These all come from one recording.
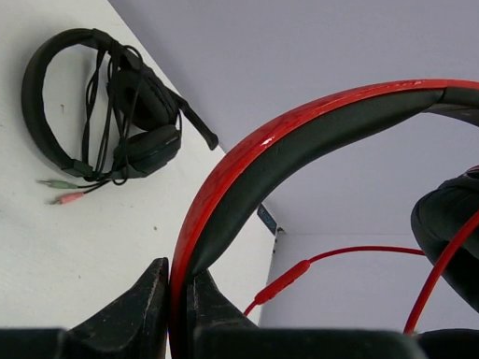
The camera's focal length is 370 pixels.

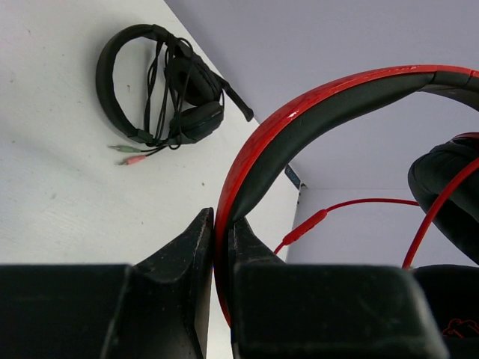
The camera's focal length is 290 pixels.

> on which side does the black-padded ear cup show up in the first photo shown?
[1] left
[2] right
2
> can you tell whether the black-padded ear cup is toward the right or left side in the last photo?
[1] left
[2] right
2
